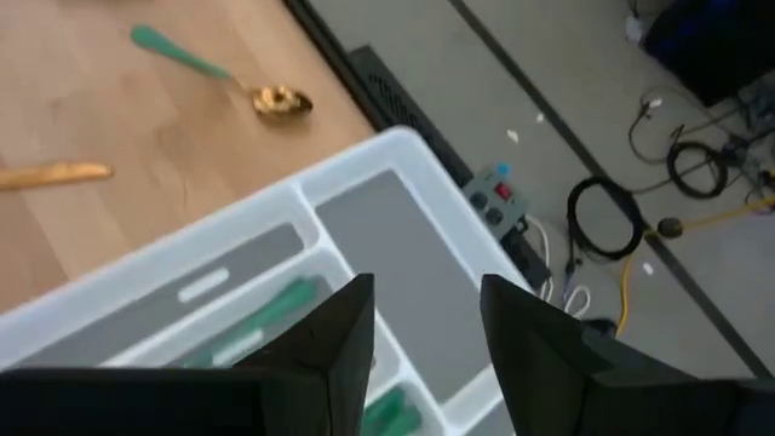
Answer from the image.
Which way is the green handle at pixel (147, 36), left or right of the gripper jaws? left
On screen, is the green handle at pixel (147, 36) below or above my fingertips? above
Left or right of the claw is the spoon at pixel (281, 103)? left
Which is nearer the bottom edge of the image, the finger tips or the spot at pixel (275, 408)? the spot at pixel (275, 408)
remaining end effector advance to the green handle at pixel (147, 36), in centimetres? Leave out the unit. 33.8
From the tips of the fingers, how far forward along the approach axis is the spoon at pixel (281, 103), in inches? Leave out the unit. 12.3
